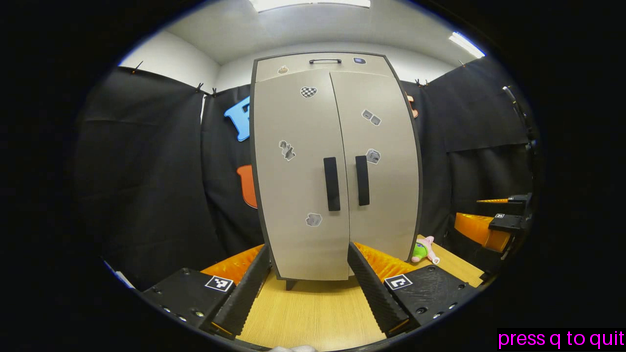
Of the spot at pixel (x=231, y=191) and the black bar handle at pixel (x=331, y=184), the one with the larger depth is the spot at pixel (x=231, y=191).
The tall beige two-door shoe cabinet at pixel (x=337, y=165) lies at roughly 39.1 cm from the camera.
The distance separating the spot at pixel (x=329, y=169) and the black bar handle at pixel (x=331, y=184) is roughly 4.1 cm.
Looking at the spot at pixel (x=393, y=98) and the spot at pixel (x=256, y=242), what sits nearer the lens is the spot at pixel (x=393, y=98).
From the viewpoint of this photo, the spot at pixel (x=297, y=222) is 40.2 cm away.
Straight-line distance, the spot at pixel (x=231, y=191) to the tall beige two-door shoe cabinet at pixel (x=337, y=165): 75.6 cm.
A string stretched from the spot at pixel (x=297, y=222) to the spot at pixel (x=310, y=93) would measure 40.6 cm.
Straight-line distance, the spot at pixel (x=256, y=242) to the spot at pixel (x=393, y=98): 112.9 cm.
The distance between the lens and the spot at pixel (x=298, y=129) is 39.0 cm.
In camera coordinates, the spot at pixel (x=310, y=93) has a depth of 37.9 cm.
